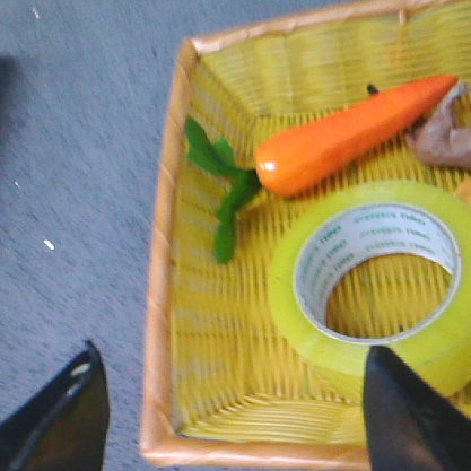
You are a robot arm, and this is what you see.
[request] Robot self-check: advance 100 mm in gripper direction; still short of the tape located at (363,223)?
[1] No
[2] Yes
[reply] [2]
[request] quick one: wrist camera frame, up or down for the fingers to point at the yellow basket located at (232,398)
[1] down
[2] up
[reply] [1]
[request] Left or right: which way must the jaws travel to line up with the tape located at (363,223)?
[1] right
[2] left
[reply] [1]
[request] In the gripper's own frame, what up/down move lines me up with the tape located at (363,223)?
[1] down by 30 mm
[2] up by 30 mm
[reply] [1]
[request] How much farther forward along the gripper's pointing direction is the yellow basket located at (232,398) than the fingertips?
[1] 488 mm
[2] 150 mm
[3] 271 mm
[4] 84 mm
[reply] [2]
